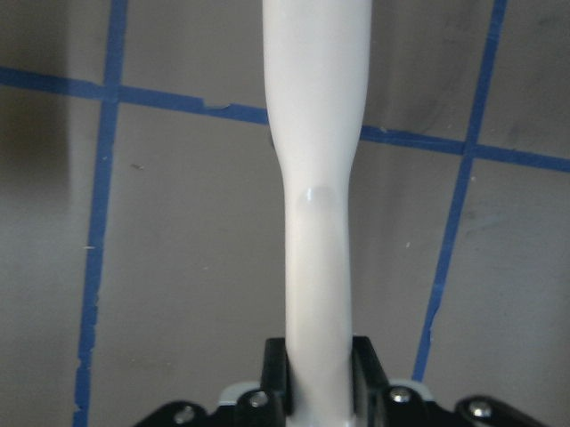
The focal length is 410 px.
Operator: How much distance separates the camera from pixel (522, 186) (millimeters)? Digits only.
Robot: 310
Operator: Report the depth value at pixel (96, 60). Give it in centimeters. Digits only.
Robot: 24
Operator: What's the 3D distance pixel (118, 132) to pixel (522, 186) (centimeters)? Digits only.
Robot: 29
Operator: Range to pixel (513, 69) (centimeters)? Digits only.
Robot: 29
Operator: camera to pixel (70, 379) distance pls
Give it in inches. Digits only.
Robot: 11
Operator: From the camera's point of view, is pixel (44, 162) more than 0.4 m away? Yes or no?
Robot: no
